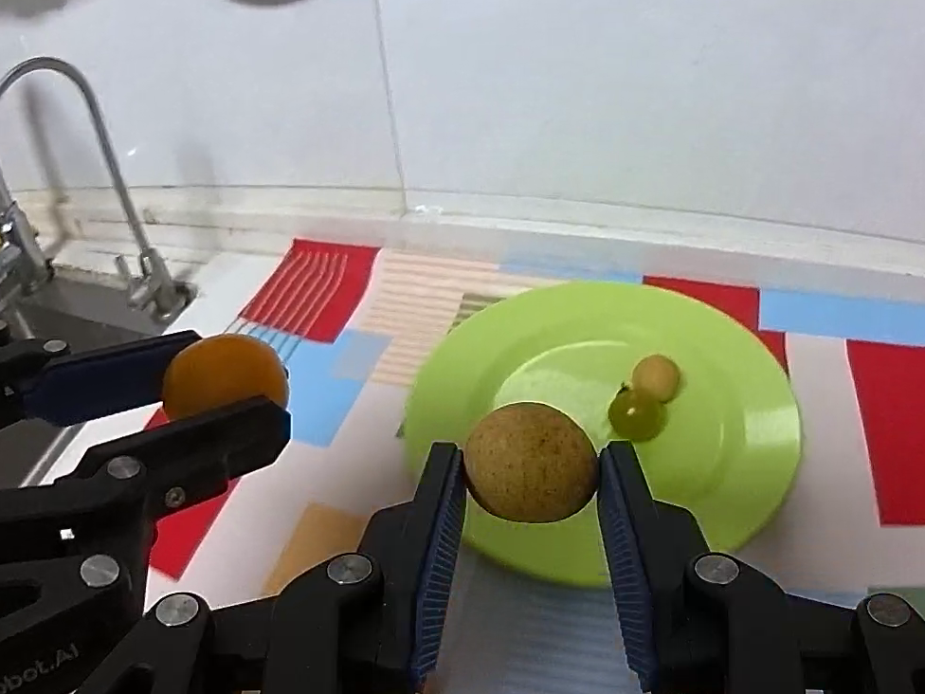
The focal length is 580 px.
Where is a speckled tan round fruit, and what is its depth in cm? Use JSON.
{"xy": [530, 465], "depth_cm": 10.6}
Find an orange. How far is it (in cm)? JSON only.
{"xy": [219, 371], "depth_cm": 12.9}
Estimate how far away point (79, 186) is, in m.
0.539
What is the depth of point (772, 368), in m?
0.332
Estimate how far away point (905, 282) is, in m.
0.371
